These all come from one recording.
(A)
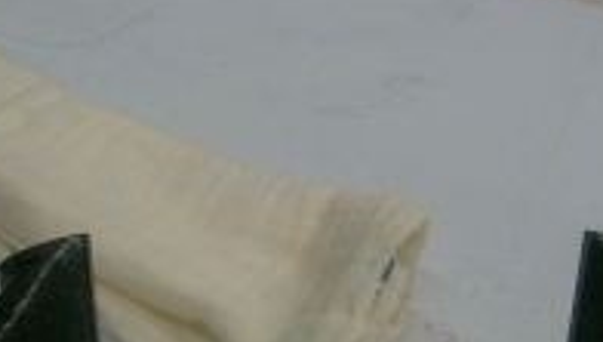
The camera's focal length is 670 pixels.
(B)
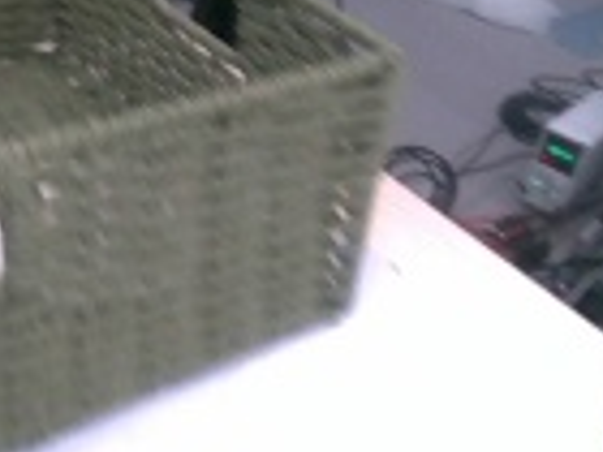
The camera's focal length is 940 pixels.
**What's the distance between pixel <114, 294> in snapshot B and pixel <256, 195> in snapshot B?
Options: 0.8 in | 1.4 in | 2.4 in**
2.4 in

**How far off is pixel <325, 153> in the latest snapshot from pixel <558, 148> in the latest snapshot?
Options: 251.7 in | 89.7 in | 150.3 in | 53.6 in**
53.6 in

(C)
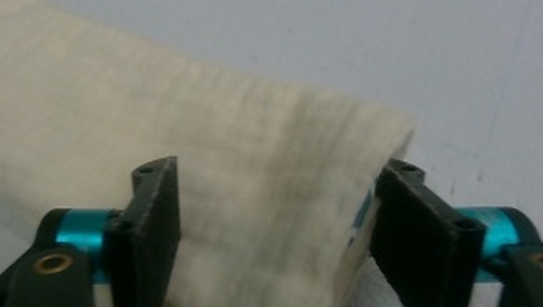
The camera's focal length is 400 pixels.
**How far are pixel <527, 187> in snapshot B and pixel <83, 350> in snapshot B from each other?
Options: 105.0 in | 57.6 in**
57.6 in

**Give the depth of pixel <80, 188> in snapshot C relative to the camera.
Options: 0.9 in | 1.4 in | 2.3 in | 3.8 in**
3.8 in

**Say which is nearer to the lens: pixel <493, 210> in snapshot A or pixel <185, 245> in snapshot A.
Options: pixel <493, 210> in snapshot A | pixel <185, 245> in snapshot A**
pixel <185, 245> in snapshot A

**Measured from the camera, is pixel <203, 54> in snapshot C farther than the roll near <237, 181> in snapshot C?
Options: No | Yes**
Yes

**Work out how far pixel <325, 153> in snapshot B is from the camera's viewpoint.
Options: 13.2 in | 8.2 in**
13.2 in

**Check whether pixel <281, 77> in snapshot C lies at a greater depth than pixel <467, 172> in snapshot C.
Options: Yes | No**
Yes

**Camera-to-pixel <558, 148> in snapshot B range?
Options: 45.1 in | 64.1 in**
64.1 in

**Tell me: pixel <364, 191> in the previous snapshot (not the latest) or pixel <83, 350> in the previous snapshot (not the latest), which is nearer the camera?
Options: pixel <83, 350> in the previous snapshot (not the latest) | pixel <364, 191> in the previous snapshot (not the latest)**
pixel <83, 350> in the previous snapshot (not the latest)

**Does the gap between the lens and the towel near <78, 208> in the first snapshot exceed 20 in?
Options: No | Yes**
No

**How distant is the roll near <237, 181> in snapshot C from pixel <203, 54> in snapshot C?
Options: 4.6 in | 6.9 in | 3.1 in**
3.1 in

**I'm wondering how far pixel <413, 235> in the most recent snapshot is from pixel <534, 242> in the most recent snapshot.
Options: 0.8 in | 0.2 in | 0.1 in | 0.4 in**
0.8 in

